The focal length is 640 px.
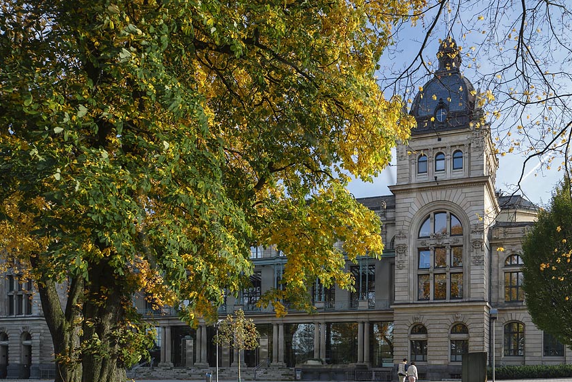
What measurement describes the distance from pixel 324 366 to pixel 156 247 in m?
42.9

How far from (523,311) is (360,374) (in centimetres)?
1383

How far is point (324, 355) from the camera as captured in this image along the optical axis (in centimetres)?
5544

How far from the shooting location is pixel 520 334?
5114 centimetres

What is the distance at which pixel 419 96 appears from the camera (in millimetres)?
9696

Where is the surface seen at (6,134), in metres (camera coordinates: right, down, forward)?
(-4.97, -1.01, 11.32)

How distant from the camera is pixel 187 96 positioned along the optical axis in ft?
35.8

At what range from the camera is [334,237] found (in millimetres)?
15831

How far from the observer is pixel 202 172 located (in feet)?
38.3

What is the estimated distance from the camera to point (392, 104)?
12.3 meters

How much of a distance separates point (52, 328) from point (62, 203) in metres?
16.0

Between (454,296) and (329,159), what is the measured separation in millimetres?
38725

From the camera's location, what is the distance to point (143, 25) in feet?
35.2

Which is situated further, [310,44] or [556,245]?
[556,245]

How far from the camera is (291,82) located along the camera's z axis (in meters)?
13.4

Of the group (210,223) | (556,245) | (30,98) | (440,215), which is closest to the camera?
(30,98)

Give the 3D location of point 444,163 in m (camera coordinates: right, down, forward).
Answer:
(12.65, -2.21, 51.91)

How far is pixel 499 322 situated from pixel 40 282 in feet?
133

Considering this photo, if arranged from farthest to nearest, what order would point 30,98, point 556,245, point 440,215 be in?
point 440,215 > point 556,245 > point 30,98

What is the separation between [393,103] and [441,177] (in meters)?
40.8

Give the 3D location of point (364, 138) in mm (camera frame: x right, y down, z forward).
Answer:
(1758, -1187, 14562)

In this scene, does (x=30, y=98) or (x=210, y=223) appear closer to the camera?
(x=30, y=98)

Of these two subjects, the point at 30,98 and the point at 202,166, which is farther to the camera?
the point at 202,166
